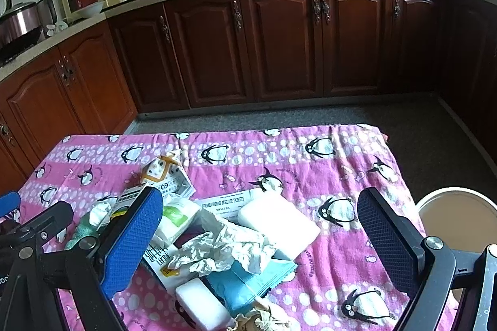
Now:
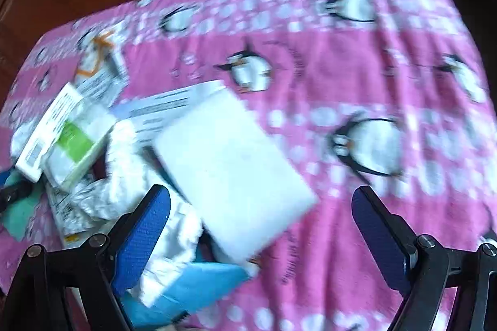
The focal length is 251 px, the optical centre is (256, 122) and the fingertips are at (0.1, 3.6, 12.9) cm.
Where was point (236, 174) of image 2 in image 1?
[284, 222]
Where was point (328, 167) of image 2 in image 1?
[320, 222]
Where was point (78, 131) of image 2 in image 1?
[176, 210]
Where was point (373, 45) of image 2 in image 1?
[334, 165]
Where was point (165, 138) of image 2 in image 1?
[246, 210]
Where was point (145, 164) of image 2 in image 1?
[233, 224]
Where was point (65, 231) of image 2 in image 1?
[168, 268]
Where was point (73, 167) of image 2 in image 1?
[177, 229]
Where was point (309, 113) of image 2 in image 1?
[306, 201]
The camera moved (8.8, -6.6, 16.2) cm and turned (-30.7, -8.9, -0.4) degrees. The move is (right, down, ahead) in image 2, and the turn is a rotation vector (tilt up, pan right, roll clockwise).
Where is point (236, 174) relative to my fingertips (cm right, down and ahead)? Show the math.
In image 1: (284, 222)
Lens distortion: too large to triangulate
Depth by eye ~ 12.9 cm
Right of the camera = (x - centre x) * depth / focal length = (236 - 256) * 12.9 / 251 = -1.0 cm
Down from the camera = (y - centre y) * depth / focal length = (174 - 122) * 12.9 / 251 = 2.7 cm
From the fingertips = (right, down, depth) - fingertips = (-1.0, 2.7, 12.9) - (0.1, 3.6, 12.9) = (-1.1, -0.9, 0.0) cm
If I closed now, would that point be between the fingertips? yes
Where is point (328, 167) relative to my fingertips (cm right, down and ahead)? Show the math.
In image 1: (320, 222)
Lens distortion: too large to triangulate
Depth by eye ~ 15.6 cm
Right of the camera ~ 4.6 cm
Down from the camera ~ 2.9 cm
From the fingertips = (right, down, depth) - fingertips = (4.6, 2.9, 15.6) - (0.1, 3.6, 12.9) = (4.5, -0.7, 2.7) cm
If I closed now, would that point be between the fingertips? no
